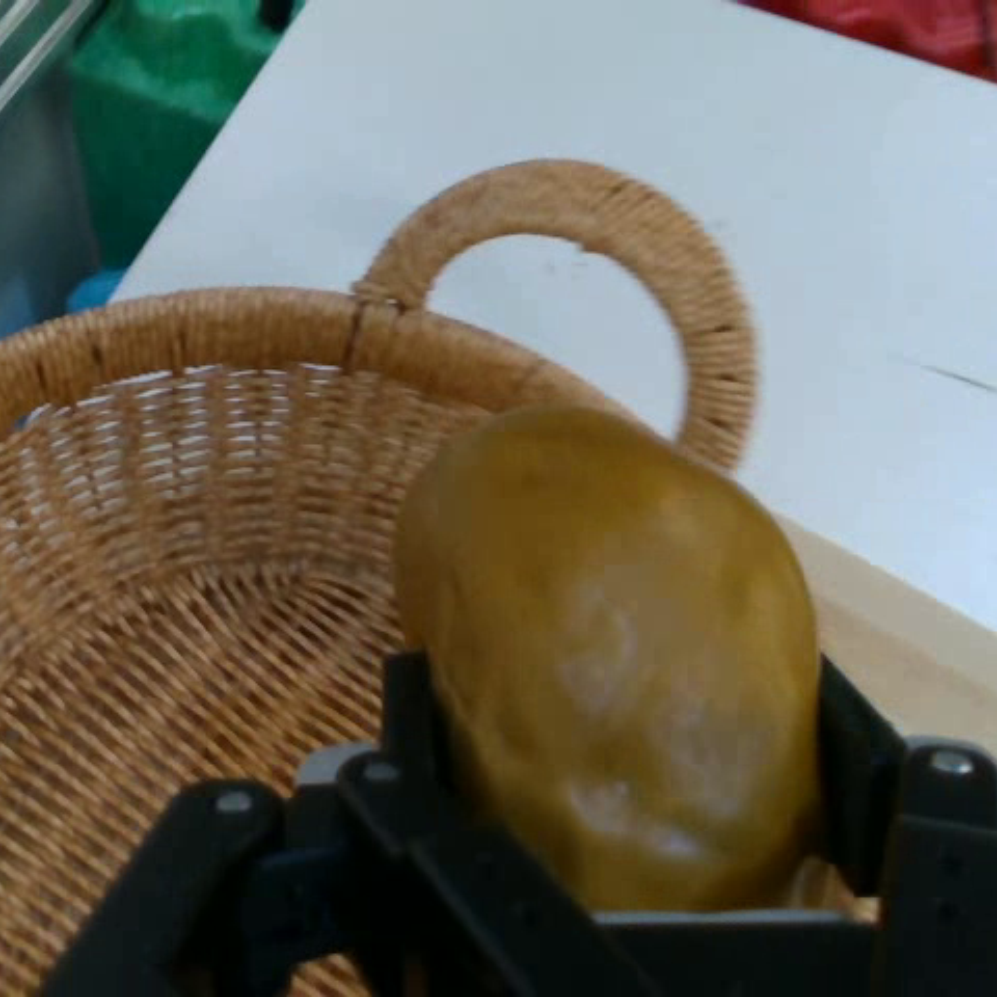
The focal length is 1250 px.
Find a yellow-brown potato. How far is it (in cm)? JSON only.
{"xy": [605, 603], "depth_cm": 15.5}
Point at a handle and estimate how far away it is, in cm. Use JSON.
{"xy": [590, 206], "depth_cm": 29.6}
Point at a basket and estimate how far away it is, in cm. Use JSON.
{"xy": [77, 582], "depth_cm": 35.5}
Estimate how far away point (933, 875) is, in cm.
11.1
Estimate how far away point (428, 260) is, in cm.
32.0
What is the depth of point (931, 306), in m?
0.473
